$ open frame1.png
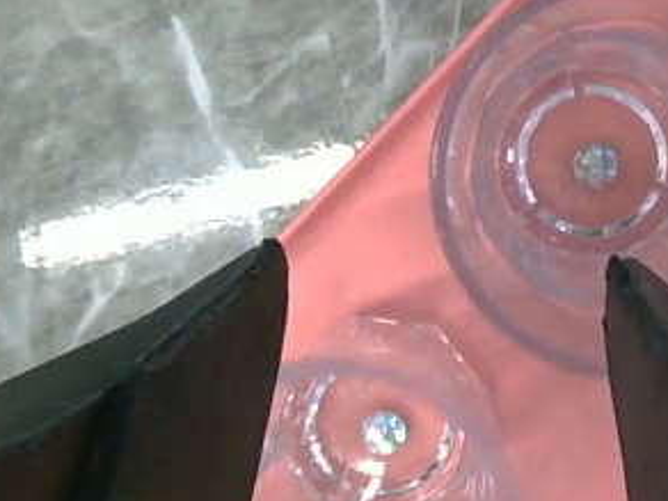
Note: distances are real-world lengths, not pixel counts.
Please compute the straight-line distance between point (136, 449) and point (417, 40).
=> 197 mm
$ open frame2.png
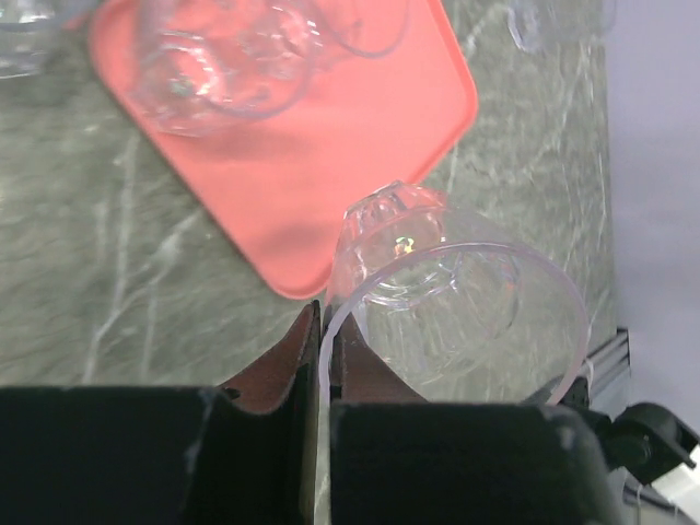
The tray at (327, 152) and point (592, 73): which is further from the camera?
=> point (592, 73)
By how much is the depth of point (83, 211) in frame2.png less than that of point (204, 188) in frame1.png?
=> 46 mm
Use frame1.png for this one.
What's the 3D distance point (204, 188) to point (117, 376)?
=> 191 mm
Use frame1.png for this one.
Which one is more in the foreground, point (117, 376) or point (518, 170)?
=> point (117, 376)
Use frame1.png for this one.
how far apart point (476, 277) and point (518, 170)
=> 35 mm
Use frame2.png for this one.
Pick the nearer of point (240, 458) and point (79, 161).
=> point (240, 458)
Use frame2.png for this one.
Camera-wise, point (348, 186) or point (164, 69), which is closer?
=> point (164, 69)
